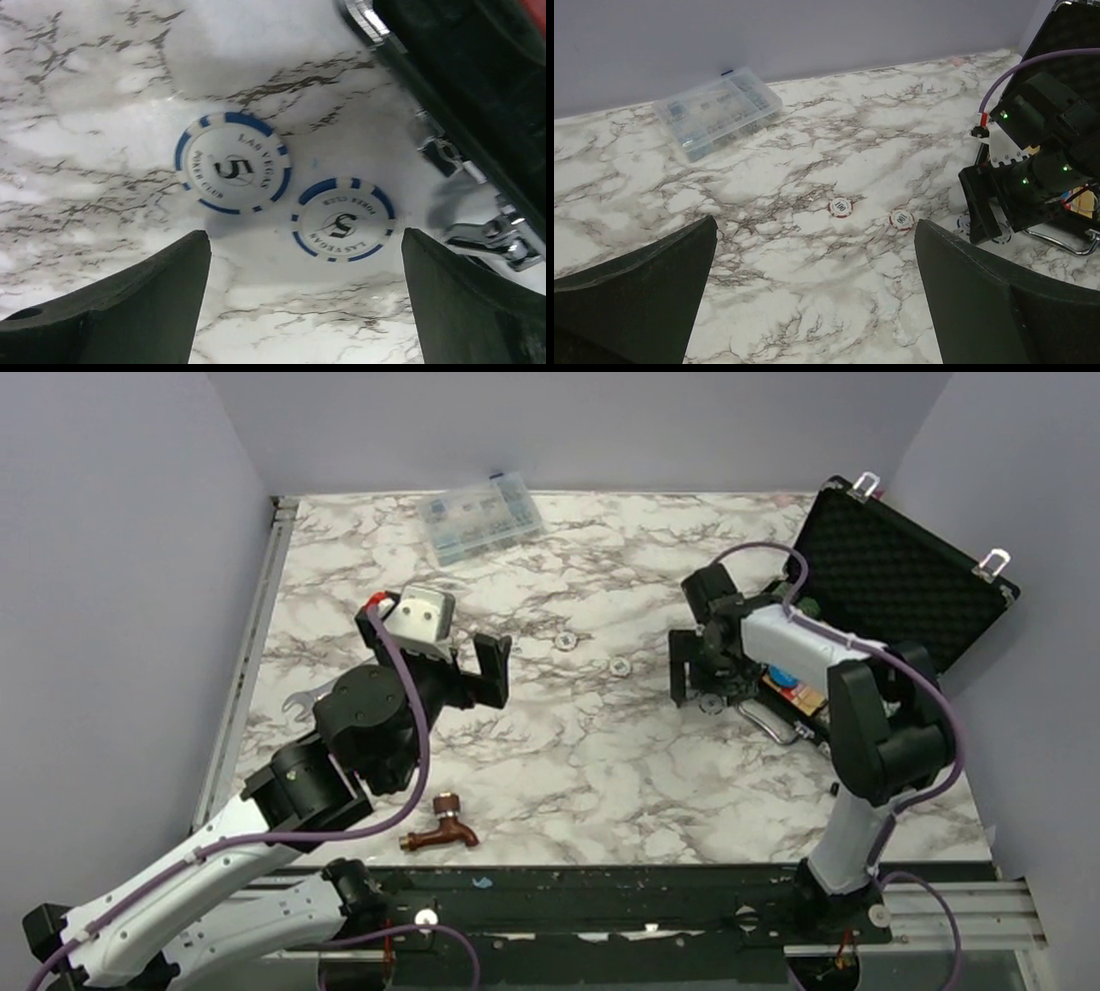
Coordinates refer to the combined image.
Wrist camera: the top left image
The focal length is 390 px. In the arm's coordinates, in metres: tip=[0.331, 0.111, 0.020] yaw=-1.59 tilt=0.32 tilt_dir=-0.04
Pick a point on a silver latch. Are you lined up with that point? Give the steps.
Silver latch: pixel (479, 229)
Where the gripper would land: (306, 227)
Error right in the image ≈ 0.060 m
Error up in the image ≈ 0.013 m
Image right, in the arm's axes = (cos(yaw), sin(yaw)) = (cos(-1.59), sin(-1.59)) = (-0.019, -1.000)
Image up, in the arm's axes = (-sin(yaw), cos(yaw)) = (1.000, -0.019)
Move = error right × image right + error up × image up = 0.060 × (-0.019, -1.000) + 0.013 × (1.000, -0.019) = (0.012, -0.060) m
Target = tip + move = (0.331, 0.111) + (0.012, -0.060) = (0.343, 0.051) m
Distance to move = √(0.012² + (-0.060)²) = 0.061 m
Lined up (within 0.02 m)? 0.061 ≥ 0.02, so no
